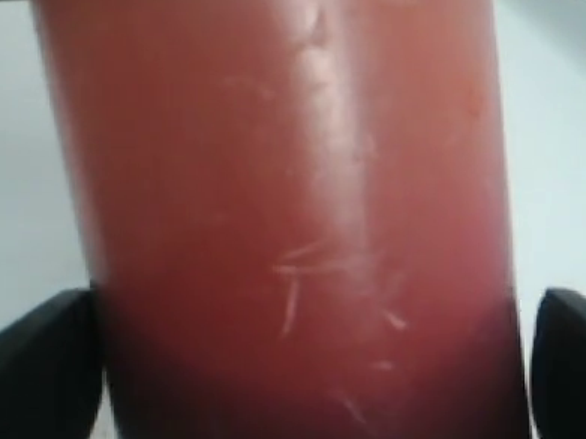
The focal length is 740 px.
Question: From the bottle seen at (293, 189), how far is the spot at pixel (442, 174)?
Answer: 0.021 m

Question: Estimate how far from the lens the bottle seen at (293, 189) is.
A) 0.087 m
B) 0.031 m
C) 0.061 m
D) 0.043 m
Answer: A) 0.087 m

Question: Estimate the distance between the camera and the spot at pixel (462, 235).
A) 0.046 m
B) 0.097 m
C) 0.067 m
D) 0.032 m
Answer: B) 0.097 m

Question: Checking: how far is the spot at pixel (442, 174) from my camera right now?
A) 0.044 m
B) 0.094 m
Answer: B) 0.094 m

Question: does the camera sit more than 0.25 m from the spot at pixel (23, 325)
A) No
B) Yes
Answer: A) No

